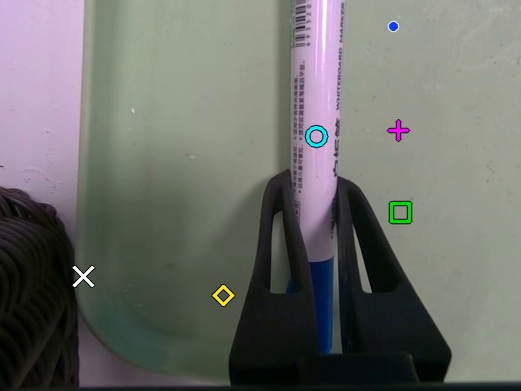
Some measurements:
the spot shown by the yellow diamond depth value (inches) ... 5
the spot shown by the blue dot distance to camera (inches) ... 4
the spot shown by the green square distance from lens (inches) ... 5
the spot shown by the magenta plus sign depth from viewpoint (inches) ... 5
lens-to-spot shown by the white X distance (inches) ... 5
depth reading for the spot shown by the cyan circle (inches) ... 4
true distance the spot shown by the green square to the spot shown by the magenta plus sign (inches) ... 1
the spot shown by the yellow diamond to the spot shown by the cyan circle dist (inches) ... 3
